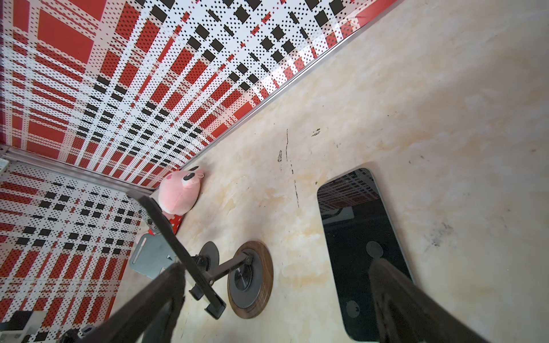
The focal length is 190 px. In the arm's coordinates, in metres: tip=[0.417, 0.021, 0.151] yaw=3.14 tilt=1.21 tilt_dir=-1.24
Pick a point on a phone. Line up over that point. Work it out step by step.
Phone: at (359, 232)
Where the gripper would land: (371, 294)
Offset right in the image ≈ 0.006 m (measured parallel to the ground, though from here the point appears left of the landing spot)
Offset up in the image ≈ 0.050 m
Image right, in the arm's axes = (cos(yaw), sin(yaw)) = (cos(3.14), sin(3.14)) = (-1.000, 0.002)
Image up, in the arm's axes = (-sin(yaw), cos(yaw)) = (-0.002, -1.000)
Move = offset right × image right + offset up × image up = 0.006 × (-1.000, 0.002) + 0.050 × (-0.002, -1.000) = (-0.006, -0.050) m
Target = tip + move = (0.417, 0.021) + (-0.006, -0.050) = (0.411, -0.029) m
Length of the move = √((-0.006)² + (-0.050)²) = 0.050 m
Already lined up (within 0.02 m)? 0.050 ≥ 0.02, so no
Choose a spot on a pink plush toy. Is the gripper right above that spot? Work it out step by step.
Pink plush toy: at (180, 185)
Where the gripper would land: (371, 294)
Offset right in the image ≈ -0.349 m
Offset up in the image ≈ 0.216 m
Image right, in the arm's axes = (cos(yaw), sin(yaw)) = (cos(3.14), sin(3.14)) = (-1.000, 0.002)
Image up, in the arm's axes = (-sin(yaw), cos(yaw)) = (-0.002, -1.000)
Move = offset right × image right + offset up × image up = -0.349 × (-1.000, 0.002) + 0.216 × (-0.002, -1.000) = (0.349, -0.217) m
Target = tip + move = (0.417, 0.021) + (0.349, -0.217) = (0.766, -0.196) m
Length of the move = √(0.349² + (-0.217)²) = 0.411 m
Lined up (within 0.02 m)? 0.411 ≥ 0.02, so no
